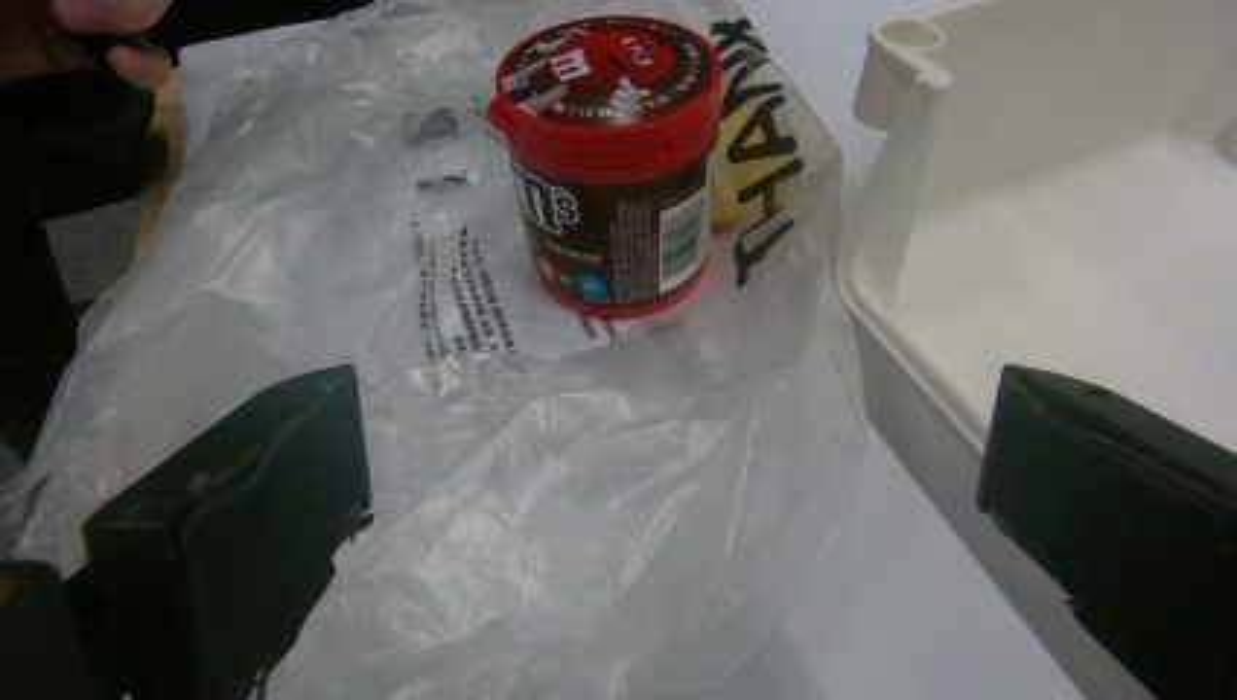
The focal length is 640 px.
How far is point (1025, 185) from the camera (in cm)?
24.1
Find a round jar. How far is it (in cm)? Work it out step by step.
Position in the image: (608, 83)
Endpoints: (515, 161), (710, 172)
Apparent span = √((710 − 515)² + (172 − 161)²) = 195 px
Real span ≈ 5.5 cm
Depth = focal length × real span ÷ apparent span = 640 × 5.5 ÷ 195 = 18.1 cm
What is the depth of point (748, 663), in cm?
14.8
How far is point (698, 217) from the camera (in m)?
0.193
